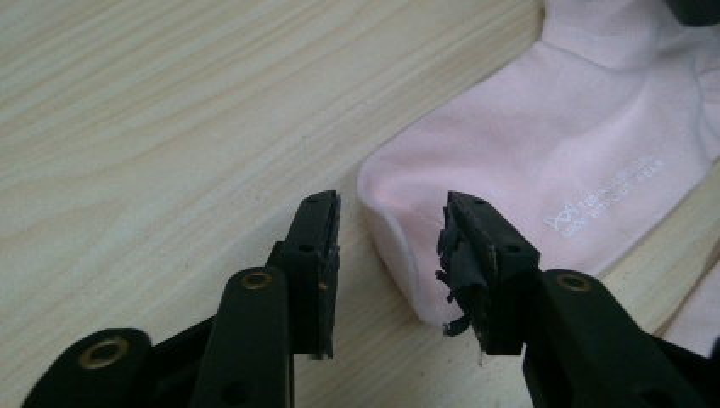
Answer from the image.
Input: Checking: how far is the point at [591, 342] from my camera right now (m)?
Output: Around 0.055 m
Input: Checking: how far is the point at [564, 337] from my camera right now (m)?
Output: Around 0.058 m
Input: Checking: how far is the point at [506, 80] from my camera right now (m)?
Output: Around 0.147 m
Input: Checking: how far is the point at [128, 179] from my camera right now (m)?
Output: Around 0.130 m
Input: Checking: how far is the point at [118, 313] from my camera right now (m)?
Output: Around 0.116 m
